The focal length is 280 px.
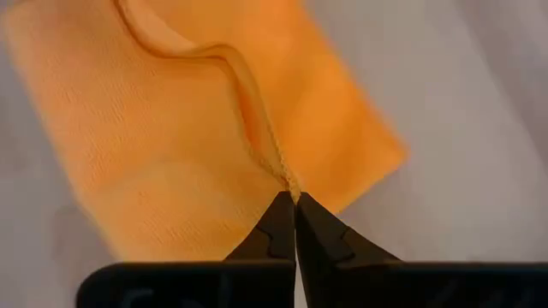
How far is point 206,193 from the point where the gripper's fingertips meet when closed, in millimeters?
75

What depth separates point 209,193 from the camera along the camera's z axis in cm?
16.6

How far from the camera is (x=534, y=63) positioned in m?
0.173

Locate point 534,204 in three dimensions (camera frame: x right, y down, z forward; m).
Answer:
(0.156, 0.029, 0.164)

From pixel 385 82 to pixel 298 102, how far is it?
0.059 m

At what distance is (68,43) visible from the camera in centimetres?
17.1

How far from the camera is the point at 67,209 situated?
6.99 inches

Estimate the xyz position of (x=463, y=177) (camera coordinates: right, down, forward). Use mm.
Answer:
(116, 13, 167)

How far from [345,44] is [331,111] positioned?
0.162ft

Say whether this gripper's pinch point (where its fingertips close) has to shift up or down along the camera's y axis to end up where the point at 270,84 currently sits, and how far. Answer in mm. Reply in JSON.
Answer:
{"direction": "up", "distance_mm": 61}

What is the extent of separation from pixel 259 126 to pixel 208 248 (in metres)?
0.077

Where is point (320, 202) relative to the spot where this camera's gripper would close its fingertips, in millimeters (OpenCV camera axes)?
(17, 9, 52)

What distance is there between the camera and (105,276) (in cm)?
3.5

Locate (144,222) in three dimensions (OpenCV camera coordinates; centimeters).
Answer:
(-7.6, 3.9, 16.3)

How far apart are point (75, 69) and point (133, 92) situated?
0.129ft

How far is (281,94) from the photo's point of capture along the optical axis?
0.166m

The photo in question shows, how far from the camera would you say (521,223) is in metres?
0.163

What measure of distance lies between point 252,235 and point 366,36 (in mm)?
162

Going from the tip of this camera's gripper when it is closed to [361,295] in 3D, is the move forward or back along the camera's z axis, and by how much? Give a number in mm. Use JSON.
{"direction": "back", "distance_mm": 61}

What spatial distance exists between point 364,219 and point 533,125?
4.71 inches

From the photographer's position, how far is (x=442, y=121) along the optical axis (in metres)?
0.172

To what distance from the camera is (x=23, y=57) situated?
0.173 m
